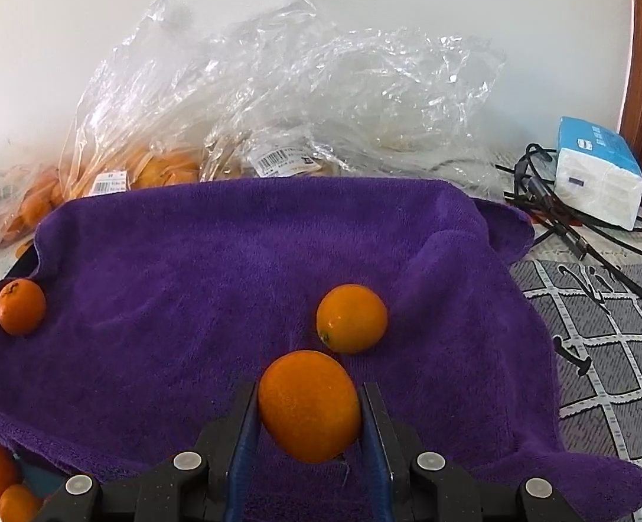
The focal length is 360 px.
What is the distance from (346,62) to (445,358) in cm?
25.0

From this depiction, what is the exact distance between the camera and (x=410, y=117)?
1.017ft

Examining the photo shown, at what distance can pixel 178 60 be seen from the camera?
0.298 meters

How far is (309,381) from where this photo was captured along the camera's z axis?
9.9 centimetres

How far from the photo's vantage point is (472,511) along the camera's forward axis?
0.053m

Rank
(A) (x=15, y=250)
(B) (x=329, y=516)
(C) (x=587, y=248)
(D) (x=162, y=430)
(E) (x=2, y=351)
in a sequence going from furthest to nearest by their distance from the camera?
(A) (x=15, y=250)
(C) (x=587, y=248)
(E) (x=2, y=351)
(D) (x=162, y=430)
(B) (x=329, y=516)

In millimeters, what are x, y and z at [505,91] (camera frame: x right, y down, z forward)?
(211, -200, 348)

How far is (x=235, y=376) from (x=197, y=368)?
0.022 metres

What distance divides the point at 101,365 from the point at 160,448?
2.76 inches

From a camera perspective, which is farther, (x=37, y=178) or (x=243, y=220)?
(x=37, y=178)

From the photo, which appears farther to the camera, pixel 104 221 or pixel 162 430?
pixel 104 221

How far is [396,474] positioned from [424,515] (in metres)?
0.012

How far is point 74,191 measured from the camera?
0.322 meters

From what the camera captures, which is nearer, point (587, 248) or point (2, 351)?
point (2, 351)

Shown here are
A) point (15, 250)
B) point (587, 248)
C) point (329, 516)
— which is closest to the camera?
point (329, 516)

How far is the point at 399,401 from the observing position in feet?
0.497

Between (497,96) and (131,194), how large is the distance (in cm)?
38.8

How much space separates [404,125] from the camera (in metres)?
0.314

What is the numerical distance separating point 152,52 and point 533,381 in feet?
1.243

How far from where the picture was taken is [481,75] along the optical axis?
0.919 ft

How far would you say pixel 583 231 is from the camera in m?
0.248

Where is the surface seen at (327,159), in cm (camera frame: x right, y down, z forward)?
(0.5, -7.9, 27.6)

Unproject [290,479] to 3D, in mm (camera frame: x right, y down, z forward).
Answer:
(-12, 88, 128)
